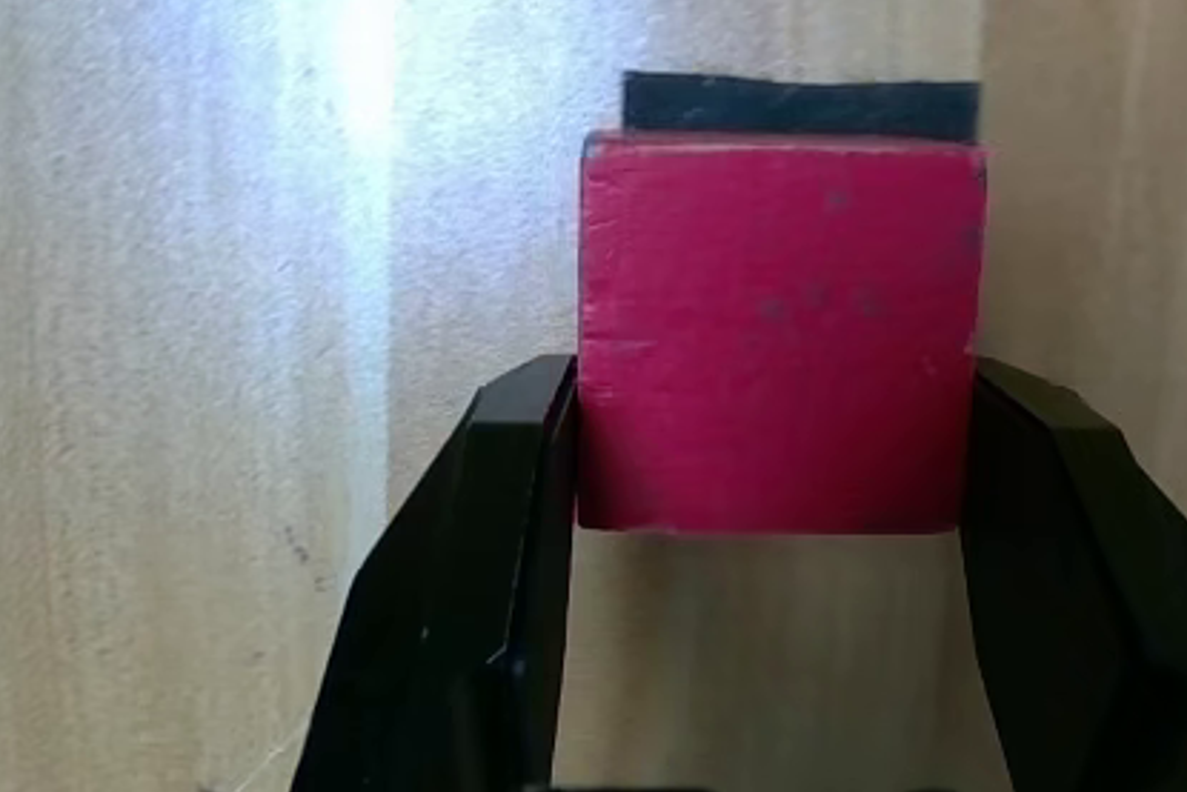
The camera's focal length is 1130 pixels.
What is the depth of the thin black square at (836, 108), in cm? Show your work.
Actual span ~ 4.8 cm
Opposite edges: (621, 102), (978, 113)
Apparent span = sqrt((978 - 621)**2 + (113 - 102)**2) = 357 px
Depth = focal length * actual span / apparent span = 1130 * 4.8 / 357 = 15.2 cm
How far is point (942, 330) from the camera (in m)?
0.115
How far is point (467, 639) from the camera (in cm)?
7.9
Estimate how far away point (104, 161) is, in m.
0.153
